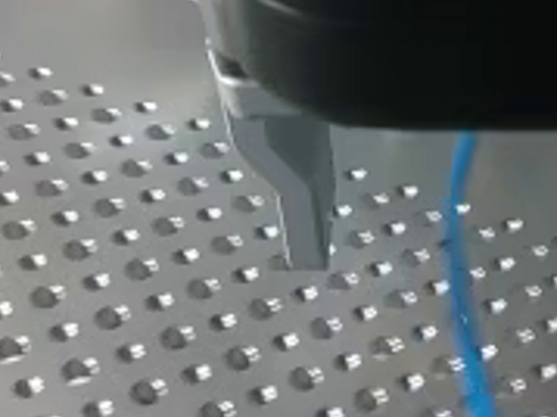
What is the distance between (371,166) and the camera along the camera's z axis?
1.140 ft

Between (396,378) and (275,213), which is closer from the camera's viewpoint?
(396,378)

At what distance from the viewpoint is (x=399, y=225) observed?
12.84 inches

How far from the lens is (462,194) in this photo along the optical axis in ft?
1.12

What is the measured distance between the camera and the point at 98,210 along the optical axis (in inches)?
12.70

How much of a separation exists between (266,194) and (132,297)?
2.42 inches

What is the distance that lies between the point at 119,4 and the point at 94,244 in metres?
0.13

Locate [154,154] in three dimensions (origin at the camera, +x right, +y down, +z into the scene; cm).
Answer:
(-4.3, -1.9, 34.1)

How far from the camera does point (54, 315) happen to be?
0.29 meters

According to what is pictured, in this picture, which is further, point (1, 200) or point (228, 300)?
point (1, 200)

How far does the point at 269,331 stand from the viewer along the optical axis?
293 mm

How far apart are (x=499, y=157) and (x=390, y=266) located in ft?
0.25

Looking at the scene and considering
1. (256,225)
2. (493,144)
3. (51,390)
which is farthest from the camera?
(493,144)

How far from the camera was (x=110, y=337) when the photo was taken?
0.941ft

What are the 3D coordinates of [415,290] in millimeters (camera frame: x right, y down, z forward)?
(45, 27, 309)

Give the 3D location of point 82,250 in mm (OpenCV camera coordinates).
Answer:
(-61, 13, 311)

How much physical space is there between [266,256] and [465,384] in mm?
77

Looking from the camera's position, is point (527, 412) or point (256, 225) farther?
point (256, 225)

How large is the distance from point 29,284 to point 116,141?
0.07 metres

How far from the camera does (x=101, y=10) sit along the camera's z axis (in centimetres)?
39.3

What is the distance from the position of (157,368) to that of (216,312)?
2.6cm

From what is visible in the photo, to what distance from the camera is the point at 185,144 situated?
1.134ft

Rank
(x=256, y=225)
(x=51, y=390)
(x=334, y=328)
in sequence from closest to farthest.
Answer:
1. (x=51, y=390)
2. (x=334, y=328)
3. (x=256, y=225)
